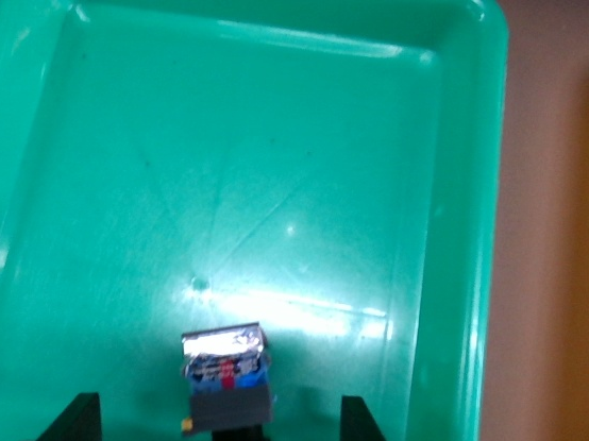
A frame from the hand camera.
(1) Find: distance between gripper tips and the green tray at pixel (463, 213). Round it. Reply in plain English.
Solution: From the fingertips, the distance to the green tray at pixel (463, 213) comes to 14 cm.
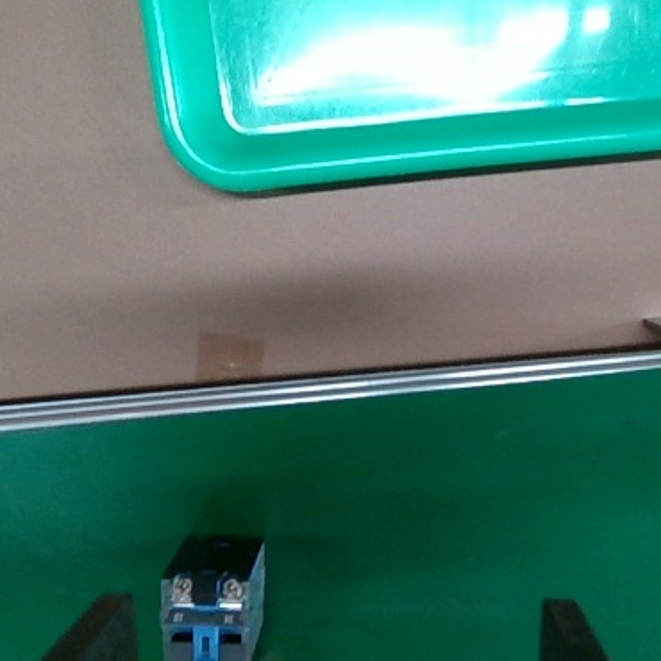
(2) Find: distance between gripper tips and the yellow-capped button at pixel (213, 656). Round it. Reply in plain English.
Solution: From the fingertips, the distance to the yellow-capped button at pixel (213, 656) comes to 8 cm.
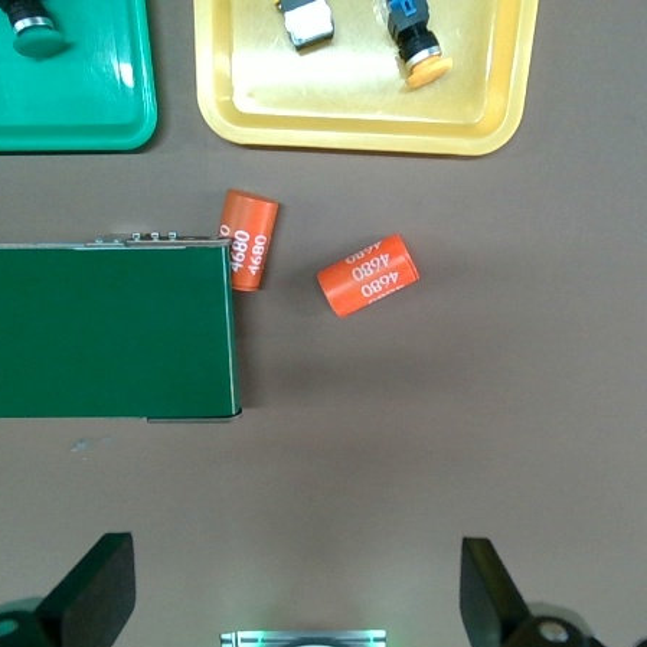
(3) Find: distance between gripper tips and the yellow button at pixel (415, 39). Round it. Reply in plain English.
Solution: From the fingertips, the distance to the yellow button at pixel (415, 39) comes to 41 cm.
